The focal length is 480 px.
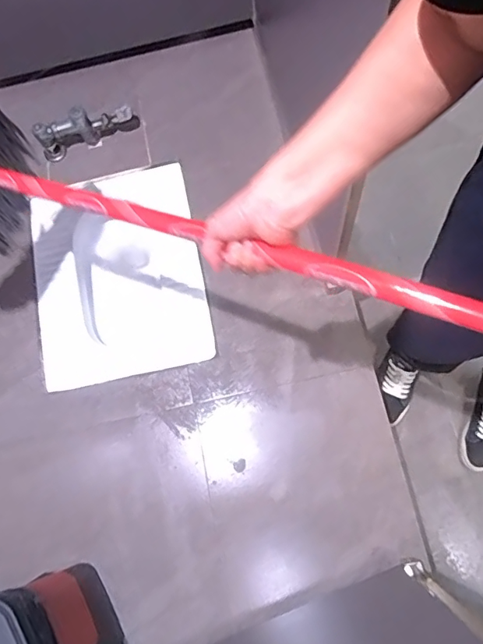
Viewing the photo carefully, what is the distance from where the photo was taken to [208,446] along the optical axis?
1.07m

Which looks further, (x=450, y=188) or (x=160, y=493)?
(x=450, y=188)

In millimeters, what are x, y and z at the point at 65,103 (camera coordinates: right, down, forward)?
(-509, -630, 1394)

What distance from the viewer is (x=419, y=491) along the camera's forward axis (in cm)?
112.9

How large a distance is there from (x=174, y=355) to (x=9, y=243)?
432 millimetres

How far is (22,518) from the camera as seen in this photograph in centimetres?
108.4

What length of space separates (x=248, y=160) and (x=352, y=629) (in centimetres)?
110.8

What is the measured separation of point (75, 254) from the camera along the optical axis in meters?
1.25

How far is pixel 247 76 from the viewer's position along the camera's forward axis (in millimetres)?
1356

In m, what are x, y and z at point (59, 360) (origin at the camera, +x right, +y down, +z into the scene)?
(-0.445, 0.094, 1.183)

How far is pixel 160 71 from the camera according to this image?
54.89 inches

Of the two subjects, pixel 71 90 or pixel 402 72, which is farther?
pixel 71 90

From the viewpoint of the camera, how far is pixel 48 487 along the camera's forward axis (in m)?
1.10

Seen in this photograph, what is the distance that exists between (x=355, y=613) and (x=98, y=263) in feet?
3.39

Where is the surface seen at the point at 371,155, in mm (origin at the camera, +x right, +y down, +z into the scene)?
(112, -143, 416)

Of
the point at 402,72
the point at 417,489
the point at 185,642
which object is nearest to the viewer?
the point at 402,72

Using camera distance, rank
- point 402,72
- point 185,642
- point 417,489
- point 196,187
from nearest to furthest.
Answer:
point 402,72 < point 185,642 < point 417,489 < point 196,187

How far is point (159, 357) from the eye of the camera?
1.15 meters

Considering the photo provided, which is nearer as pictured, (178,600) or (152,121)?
(178,600)

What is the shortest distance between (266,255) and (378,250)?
0.87 m

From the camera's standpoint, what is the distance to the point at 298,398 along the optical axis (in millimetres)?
1071

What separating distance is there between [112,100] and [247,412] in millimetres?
974

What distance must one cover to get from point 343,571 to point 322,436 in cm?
26.5
